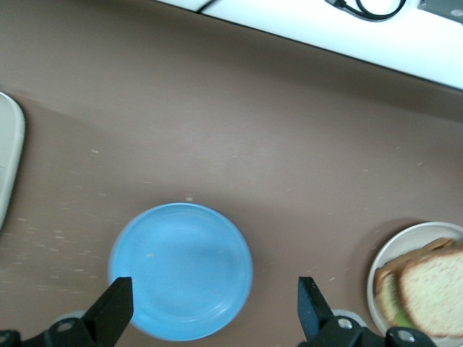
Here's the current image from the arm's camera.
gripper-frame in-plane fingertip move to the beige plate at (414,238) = 29.0 cm right and 5.7 cm down
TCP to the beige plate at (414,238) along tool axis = 26.5 cm
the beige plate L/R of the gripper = right
